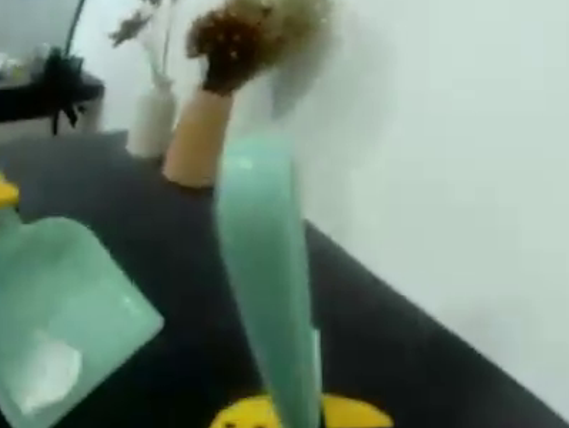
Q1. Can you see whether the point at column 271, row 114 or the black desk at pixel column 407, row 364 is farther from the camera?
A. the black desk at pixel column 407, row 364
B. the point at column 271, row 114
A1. B.

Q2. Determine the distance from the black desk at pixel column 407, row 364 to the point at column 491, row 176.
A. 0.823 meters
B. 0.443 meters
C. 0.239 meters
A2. C.

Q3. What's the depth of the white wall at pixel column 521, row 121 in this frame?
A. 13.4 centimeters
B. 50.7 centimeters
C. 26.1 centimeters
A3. C.

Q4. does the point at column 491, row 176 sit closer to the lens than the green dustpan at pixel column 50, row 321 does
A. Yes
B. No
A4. B.

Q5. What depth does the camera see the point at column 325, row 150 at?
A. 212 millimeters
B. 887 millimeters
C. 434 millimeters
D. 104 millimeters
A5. C.

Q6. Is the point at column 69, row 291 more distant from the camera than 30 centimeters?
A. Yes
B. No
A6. B.

